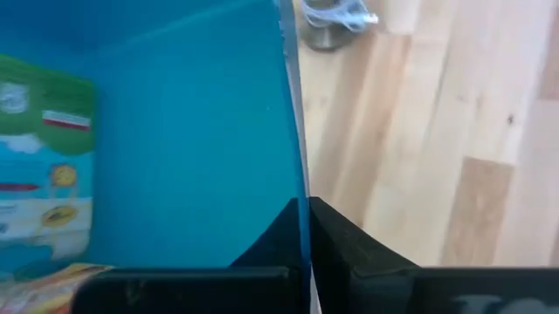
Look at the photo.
What's the range from the camera to the packets seen at (44,174)? Reply in plain English. -> Maybe 15.9 centimeters.
What's the range from the camera to the spot at pixel (189,52)? Reply in plain English. -> Maybe 16.6 centimeters.
What's the range from the camera to the spot at pixel (75,70)? Reply in plain English. -> Maybe 18.9 centimeters.
What's the range from the camera to the spot at pixel (132,172)? Reply in plain English. -> Maybe 17.5 centimeters.
What's the range from the camera to the spot at pixel (309,167)? Reply in plain English. -> Maybe 39.7 centimeters.
What's the range from the camera to the spot at pixel (184,201)? Reply in plain English. -> Maybe 16.0 centimeters.
how far away is the spot at pixel (339,56) from the packets seen at (44,174)
Reply in plain English. -> approx 36.4 centimeters
How far is the spot at pixel (339,56) from me, looking through this camera? Reply in plain English. -> The camera is 40.4 centimeters from the spot at pixel (339,56).
